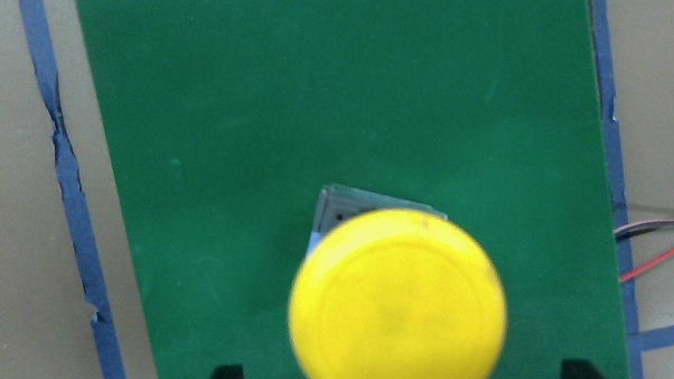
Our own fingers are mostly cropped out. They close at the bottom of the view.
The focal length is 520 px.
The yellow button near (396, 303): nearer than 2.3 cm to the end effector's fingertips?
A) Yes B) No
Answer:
B
